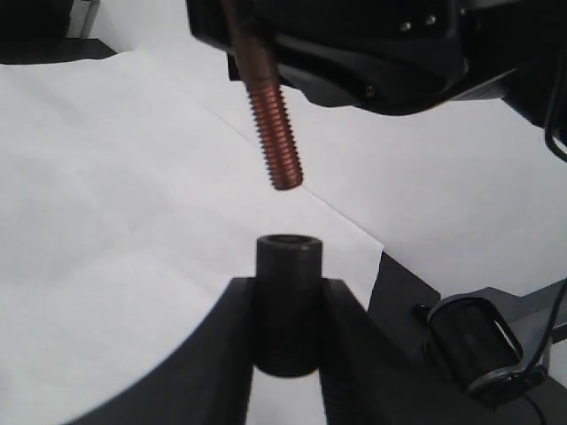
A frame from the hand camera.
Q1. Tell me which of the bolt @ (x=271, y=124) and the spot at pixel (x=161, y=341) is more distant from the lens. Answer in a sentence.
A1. The farther one is the spot at pixel (x=161, y=341).

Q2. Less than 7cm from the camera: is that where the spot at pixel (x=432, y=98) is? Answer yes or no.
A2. no

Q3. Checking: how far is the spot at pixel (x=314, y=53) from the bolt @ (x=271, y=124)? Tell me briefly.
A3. approx 2.7cm

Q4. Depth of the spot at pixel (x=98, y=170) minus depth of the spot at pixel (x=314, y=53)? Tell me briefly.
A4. About 39.2cm further away.

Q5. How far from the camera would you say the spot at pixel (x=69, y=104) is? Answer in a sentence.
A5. It's roughly 59.2cm from the lens.

